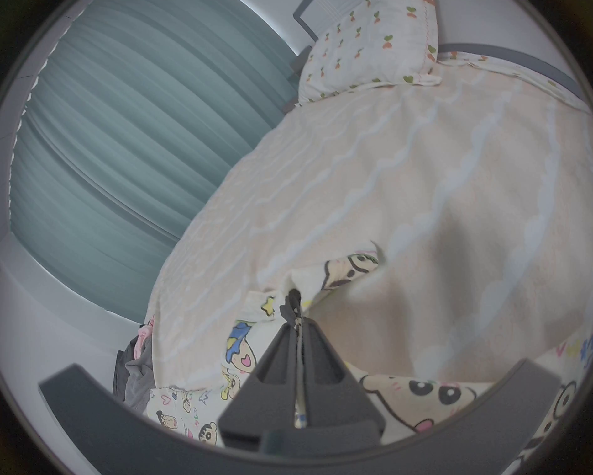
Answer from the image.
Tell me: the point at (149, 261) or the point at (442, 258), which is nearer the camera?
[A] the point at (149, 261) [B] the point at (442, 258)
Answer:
B
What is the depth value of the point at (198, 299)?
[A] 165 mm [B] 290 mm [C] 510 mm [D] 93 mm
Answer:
B
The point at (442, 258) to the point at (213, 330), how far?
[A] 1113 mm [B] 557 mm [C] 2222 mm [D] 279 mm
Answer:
D
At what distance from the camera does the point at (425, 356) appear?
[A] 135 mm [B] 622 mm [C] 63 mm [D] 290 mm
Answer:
C
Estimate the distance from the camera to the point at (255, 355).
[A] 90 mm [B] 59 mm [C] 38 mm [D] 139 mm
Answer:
A
